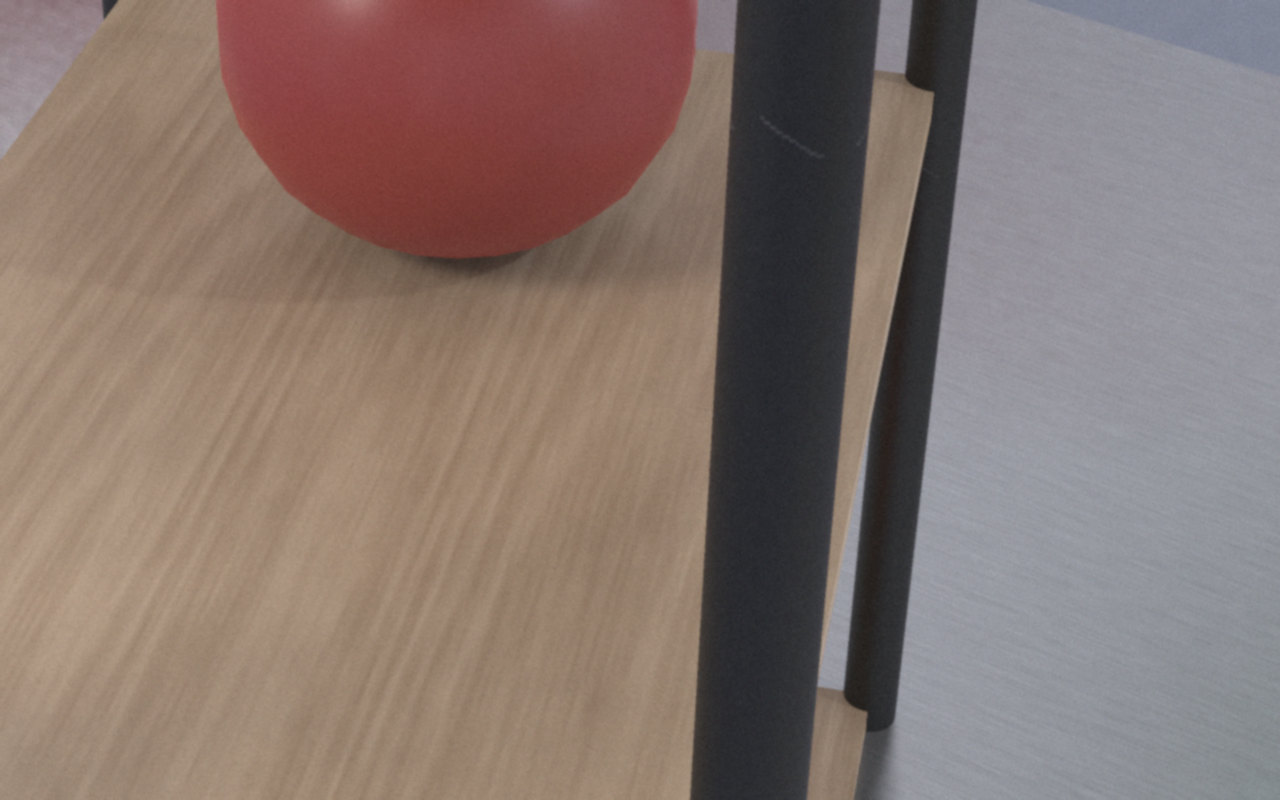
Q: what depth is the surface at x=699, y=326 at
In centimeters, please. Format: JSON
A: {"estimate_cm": 47.2}
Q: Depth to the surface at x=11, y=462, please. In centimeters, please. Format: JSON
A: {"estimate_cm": 43.4}
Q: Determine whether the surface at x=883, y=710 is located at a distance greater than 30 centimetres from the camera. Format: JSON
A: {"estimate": true}
